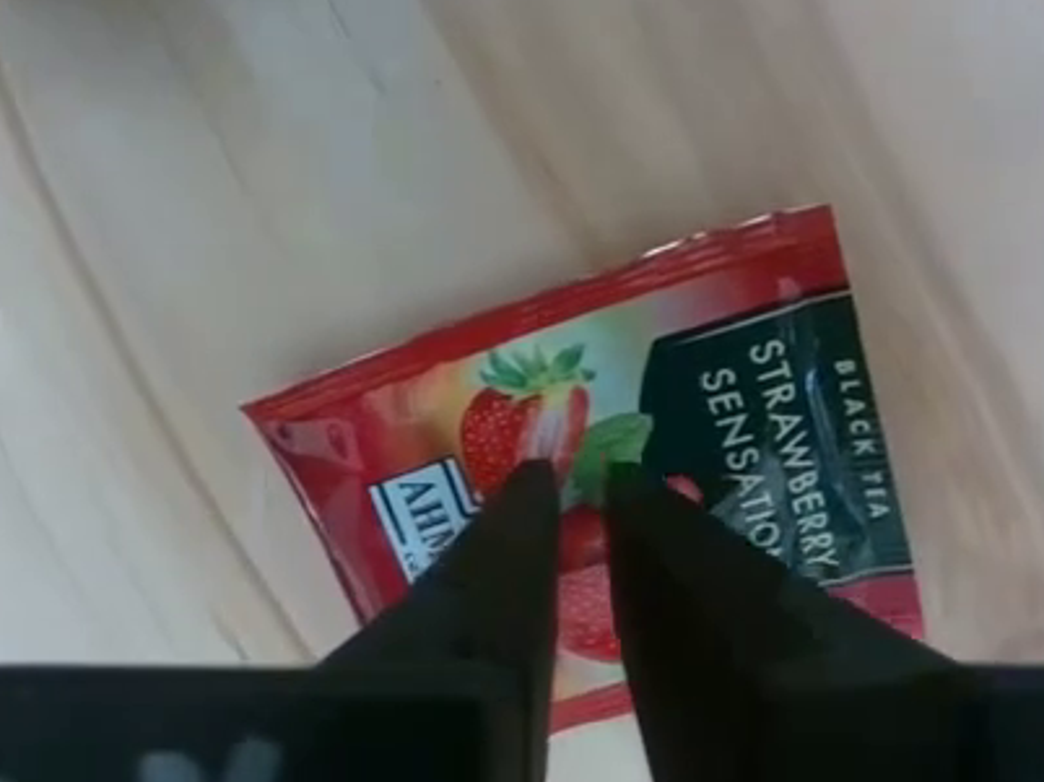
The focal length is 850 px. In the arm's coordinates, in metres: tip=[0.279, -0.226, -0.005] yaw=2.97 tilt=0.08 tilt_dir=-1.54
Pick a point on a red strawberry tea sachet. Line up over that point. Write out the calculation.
Red strawberry tea sachet: pixel (707, 432)
Spot straight below the gripper: (580, 476)
Gap right in the image ≈ 0.015 m
Gap up in the image ≈ 0.009 m
Image right, in the arm's axes = (cos(yaw), sin(yaw)) = (cos(2.97), sin(2.97)) = (-0.985, 0.171)
Image up, in the arm's axes = (-sin(yaw), cos(yaw)) = (-0.171, -0.985)
Move = gap right * image right + gap up * image up = 0.015 * (-0.985, 0.171) + 0.009 * (-0.171, -0.985) = (-0.016, -0.006) m
New position = tip + move = (0.279, -0.226) + (-0.016, -0.006) = (0.263, -0.232) m
Distance to move = sqrt((-0.016)^2 + (-0.006)^2) = 0.017 m
Already lined up (within 0.02 m)? 0.017 < 0.02, so yes
